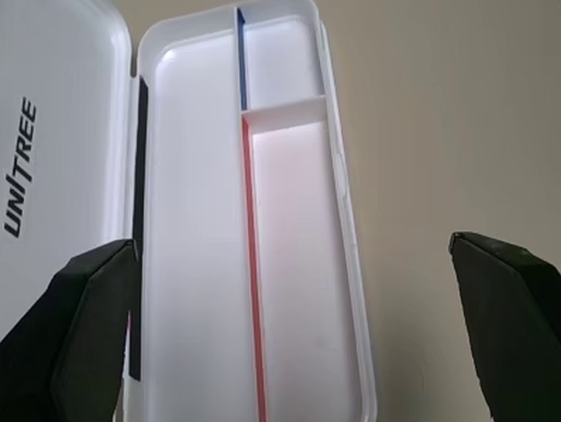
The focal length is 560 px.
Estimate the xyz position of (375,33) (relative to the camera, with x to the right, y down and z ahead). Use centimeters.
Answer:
(4.2, -8.0, 25.6)

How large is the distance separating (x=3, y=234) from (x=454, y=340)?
153mm

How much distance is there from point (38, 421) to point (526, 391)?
7.6 cm

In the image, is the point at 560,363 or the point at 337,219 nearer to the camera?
the point at 560,363

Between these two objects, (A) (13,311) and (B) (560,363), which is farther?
(A) (13,311)

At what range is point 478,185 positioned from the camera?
0.707ft

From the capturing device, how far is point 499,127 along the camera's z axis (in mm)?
224

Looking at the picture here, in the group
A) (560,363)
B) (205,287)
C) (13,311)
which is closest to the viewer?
(560,363)

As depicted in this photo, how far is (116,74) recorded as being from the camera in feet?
0.820

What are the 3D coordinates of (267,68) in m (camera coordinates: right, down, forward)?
(-0.007, -0.065, 0.257)

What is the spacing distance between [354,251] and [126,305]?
0.367 feet

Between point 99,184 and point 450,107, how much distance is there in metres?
0.146

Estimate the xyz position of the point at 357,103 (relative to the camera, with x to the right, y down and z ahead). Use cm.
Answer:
(3.2, -4.6, 24.2)

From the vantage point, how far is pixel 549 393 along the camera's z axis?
0.277 ft

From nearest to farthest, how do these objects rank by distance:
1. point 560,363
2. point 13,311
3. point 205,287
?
point 560,363, point 13,311, point 205,287

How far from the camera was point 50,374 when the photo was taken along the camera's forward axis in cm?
7.9

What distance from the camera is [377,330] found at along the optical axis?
19.8cm

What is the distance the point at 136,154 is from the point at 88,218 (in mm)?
43

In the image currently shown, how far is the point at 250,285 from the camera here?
20.9 centimetres

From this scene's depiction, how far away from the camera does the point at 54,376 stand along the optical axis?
0.262 feet

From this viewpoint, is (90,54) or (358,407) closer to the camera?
(358,407)

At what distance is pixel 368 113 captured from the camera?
0.782 feet

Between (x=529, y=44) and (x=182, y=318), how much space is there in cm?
18.0
